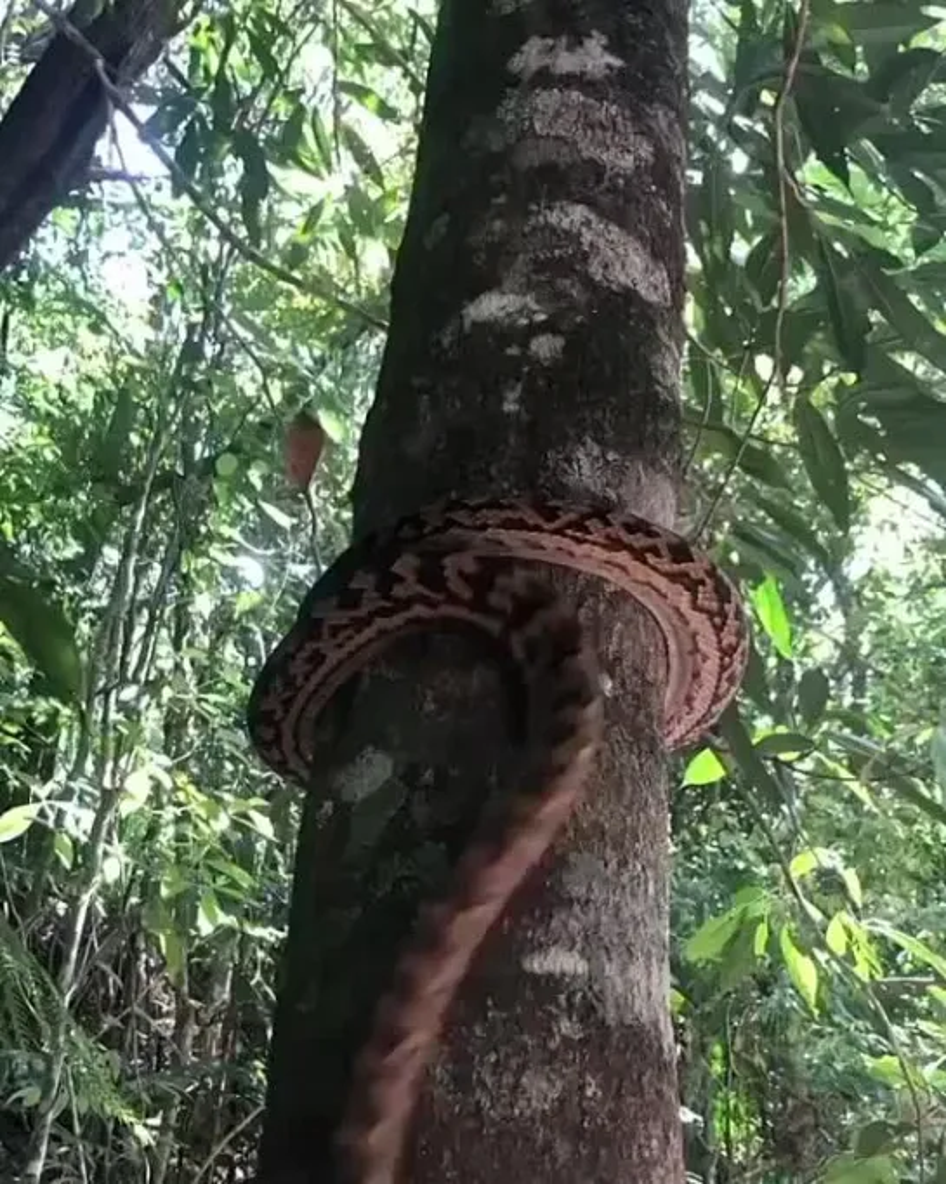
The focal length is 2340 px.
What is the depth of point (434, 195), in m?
1.663
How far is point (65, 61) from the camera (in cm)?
265.5
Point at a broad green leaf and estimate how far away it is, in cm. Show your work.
Location: (823, 460)
Edges: (801, 400), (847, 530)
Span in the image = √((847 − 801)² + (530 − 400)²) = 138 px
Physical span ≈ 13.2 cm
Distance = focal length × physical span ÷ span in the image = 2340 × 13.2 ÷ 138 = 223.8 cm
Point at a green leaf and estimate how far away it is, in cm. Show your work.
Location: (842, 308)
Edges: (821, 236), (861, 370)
Span in the image = √((861 − 821)² + (370 − 236)²) = 140 px
Physical span ≈ 12.8 cm
Distance = focal length × physical span ÷ span in the image = 2340 × 12.8 ÷ 140 = 213.9 cm
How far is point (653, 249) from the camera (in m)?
1.622
